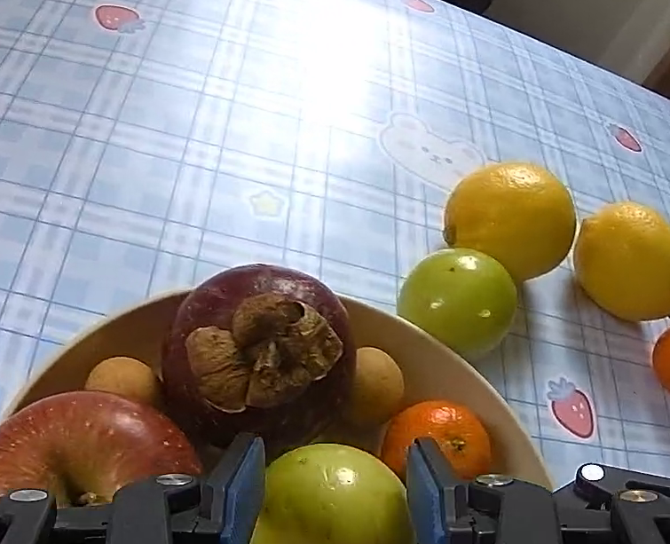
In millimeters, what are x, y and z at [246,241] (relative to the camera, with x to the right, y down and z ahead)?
(-37, -13, 273)

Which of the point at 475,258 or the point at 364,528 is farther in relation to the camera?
the point at 475,258

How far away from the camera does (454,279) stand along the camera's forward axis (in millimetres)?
244

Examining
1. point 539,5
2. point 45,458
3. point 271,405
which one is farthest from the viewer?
point 539,5

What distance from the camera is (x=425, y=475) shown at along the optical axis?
0.127 m

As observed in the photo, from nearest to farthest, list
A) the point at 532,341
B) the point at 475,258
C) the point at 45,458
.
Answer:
the point at 45,458, the point at 475,258, the point at 532,341

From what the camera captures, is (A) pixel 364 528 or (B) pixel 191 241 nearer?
(A) pixel 364 528

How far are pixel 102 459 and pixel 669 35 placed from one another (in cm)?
83.9

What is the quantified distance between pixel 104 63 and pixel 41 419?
8.52 inches

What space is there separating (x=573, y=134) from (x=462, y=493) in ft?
1.182

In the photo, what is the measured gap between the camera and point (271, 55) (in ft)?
1.156

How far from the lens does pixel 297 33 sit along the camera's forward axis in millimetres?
373

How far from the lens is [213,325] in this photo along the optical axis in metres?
0.181

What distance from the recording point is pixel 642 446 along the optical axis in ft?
0.925

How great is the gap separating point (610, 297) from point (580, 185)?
104mm

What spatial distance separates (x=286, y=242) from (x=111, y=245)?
0.241 ft

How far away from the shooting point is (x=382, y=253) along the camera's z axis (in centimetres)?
29.4

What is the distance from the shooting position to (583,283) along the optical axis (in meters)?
0.316

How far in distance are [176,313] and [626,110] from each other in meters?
0.416

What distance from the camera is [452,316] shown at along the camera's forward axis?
240 mm

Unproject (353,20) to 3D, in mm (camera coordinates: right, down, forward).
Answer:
(12, -161, 403)

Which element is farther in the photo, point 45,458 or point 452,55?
point 452,55

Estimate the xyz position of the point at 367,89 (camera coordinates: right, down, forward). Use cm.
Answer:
(1.8, -10.3, 36.2)
